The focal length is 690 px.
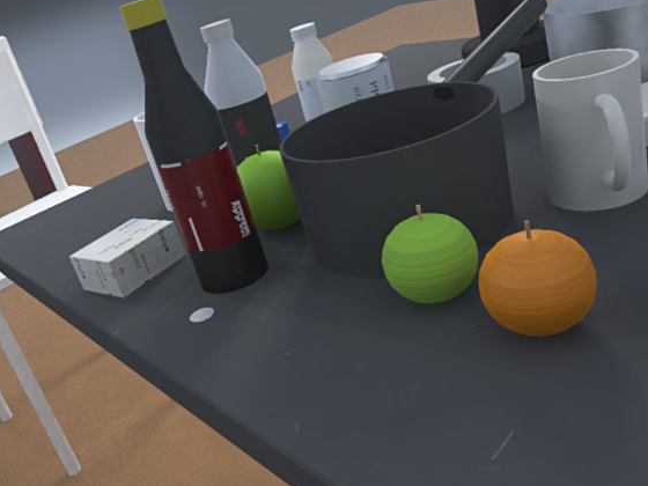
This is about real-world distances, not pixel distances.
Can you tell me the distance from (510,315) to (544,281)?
0.087 feet

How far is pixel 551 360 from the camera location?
1.267 ft

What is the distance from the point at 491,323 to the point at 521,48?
0.60 metres

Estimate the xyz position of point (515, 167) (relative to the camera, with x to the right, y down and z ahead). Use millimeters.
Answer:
(171, -68, 645)

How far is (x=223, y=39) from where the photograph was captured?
66.1 centimetres

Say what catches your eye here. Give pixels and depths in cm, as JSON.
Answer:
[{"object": "bottle", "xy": [238, 94], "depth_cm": 66.5}, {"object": "mug", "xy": [588, 131], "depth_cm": 50.6}, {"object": "pot", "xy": [412, 175], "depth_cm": 47.9}]

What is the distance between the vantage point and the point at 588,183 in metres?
0.52

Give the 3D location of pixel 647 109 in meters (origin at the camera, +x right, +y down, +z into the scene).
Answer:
(0.269, -0.112, 0.612)

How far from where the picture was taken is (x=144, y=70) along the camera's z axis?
505mm

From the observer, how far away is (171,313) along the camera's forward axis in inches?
21.80

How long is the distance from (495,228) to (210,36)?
1.074 feet

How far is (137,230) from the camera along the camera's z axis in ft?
2.12

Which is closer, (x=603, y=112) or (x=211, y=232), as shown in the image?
(x=603, y=112)

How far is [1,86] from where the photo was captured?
1590 millimetres

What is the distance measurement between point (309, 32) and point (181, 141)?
14.44 inches

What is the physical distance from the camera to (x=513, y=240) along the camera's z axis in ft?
1.31
